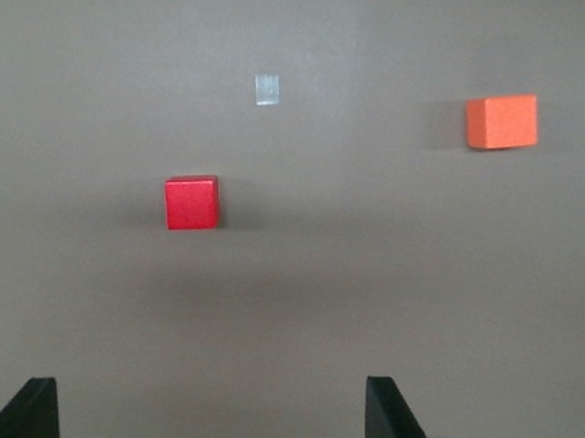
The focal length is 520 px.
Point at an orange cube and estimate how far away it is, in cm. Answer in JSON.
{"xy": [500, 121], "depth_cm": 50.9}
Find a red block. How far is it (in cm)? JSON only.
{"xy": [192, 196], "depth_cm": 52.2}
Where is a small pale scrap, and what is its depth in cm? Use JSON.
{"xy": [266, 81], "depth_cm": 54.9}
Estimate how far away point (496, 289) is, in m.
0.575
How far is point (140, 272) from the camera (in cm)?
57.8
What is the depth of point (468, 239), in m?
0.568
